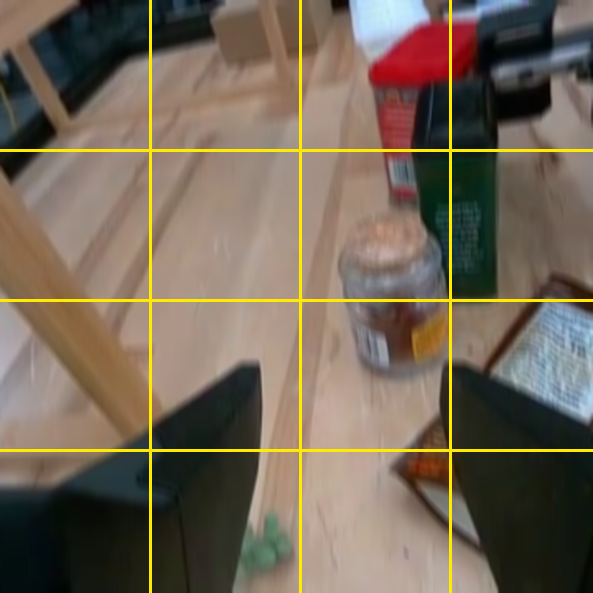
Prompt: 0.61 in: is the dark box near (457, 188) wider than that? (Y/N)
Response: Y.

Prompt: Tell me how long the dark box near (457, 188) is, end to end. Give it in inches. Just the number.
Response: 3.7

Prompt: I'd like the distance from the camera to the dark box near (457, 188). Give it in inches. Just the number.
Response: 8.0

